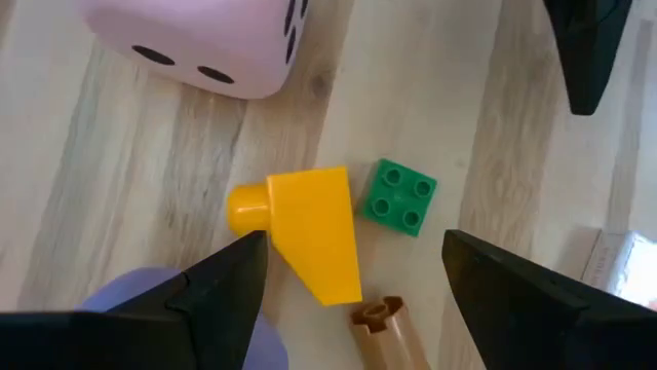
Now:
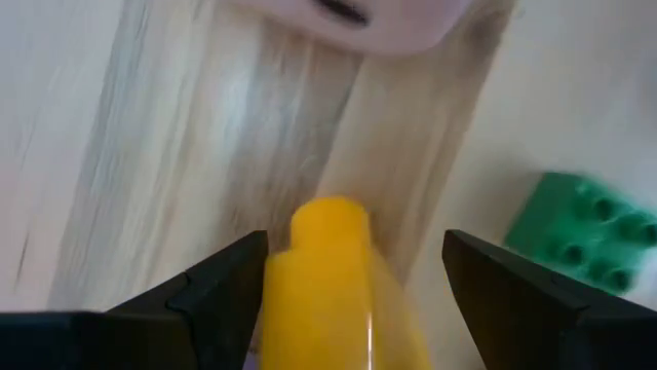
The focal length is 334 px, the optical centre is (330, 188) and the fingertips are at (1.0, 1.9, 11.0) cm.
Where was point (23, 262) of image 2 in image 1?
[0, 273]
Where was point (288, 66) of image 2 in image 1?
[199, 111]
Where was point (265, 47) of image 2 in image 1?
[183, 102]
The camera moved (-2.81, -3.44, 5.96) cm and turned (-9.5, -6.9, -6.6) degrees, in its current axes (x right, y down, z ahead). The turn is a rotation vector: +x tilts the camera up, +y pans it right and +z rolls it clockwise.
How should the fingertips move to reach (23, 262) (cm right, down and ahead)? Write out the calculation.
Same point in image 1: (0, 273)
Lens distortion: small
Corrected for the turn = (0, 273) rotated by (9.5, 6.9, 6.6) degrees = (73, 179)
Parallax in y = 179 - 262 = -83 px
Pixels from centre = 179 - 188 = -9 px
Depth = (focal length * move down - pixels from centre * move ahead) / parallax = (334 * (-3.44) - (-9) * 5.96) / (-83) = (-1148.96 - (-53.64)) / (-83) = -1095.32 / (-83) = 13.2 cm
Right of the camera ~ -12.3 cm
Down from the camera ~ 3.0 cm
From the fingertips = (right, down, depth) - fingertips = (-12.3, 3.0, 13.2) - (1.0, 1.9, 11.0) = (-13.3, 1.1, 2.2) cm
Between the fingers? no
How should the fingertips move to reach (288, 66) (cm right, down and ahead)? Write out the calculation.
Same point in image 1: (199, 111)
Lens distortion: small
Corrected for the turn = (199, 111) rotated by (9.5, 6.9, 6.6) degrees = (250, 41)
Parallax in x = 250 - 288 = -38 px
Pixels from centre = 250 - 330 = -80 px
Depth = (focal length * move right - pixels from centre * move ahead) / parallax = (334 * (-2.81) - (-80) * 5.96) / (-38) = (-938.54 - (-476.8)) / (-38) = -461.74 / (-38) = 12.2 cm
Right of the camera = (x - centre x) * depth / focal length = (288 - 330) * 12.2 / 334 = -1.5 cm
Down from the camera = (y - centre y) * depth / focal length = (66 - 188) * 12.2 / 334 = -4.5 cm
From the fingertips = (right, down, depth) - fingertips = (-1.5, -4.5, 12.2) - (1.0, 1.9, 11.0) = (-2.5, -6.4, 1.2) cm
Between the fingers? no
